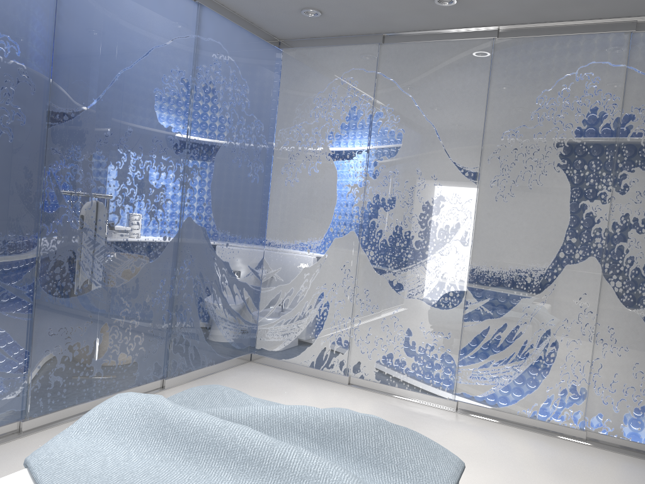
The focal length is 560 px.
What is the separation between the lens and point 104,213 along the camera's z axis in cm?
331

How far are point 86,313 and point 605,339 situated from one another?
3262 mm

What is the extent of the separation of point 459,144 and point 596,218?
1.05 m

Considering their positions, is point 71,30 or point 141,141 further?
point 141,141

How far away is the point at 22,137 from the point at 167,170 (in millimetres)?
1026

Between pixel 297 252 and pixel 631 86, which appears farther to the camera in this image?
pixel 297 252

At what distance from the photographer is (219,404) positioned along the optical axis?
2.35 meters

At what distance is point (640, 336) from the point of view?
11.7 feet

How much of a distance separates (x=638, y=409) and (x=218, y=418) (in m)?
2.91

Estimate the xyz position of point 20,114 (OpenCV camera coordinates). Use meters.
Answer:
(-1.52, -0.64, 2.81)

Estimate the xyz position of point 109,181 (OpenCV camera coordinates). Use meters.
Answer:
(-1.27, -0.36, 3.32)

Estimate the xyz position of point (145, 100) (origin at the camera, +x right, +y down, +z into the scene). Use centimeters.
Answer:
(-111, -89, 350)

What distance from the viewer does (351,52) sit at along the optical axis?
14.5 ft

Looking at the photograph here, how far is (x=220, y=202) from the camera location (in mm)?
4235

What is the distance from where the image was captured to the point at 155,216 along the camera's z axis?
3685mm

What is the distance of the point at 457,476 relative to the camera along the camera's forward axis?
1.93 metres

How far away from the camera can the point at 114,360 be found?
351 cm

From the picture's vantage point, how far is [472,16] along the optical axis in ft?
12.3

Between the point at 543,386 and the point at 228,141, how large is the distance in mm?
2855

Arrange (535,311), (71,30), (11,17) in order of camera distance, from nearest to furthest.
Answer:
(11,17), (71,30), (535,311)

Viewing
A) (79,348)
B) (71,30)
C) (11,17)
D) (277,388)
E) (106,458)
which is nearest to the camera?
(106,458)

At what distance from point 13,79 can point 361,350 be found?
9.71 ft

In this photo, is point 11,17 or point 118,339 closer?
point 11,17
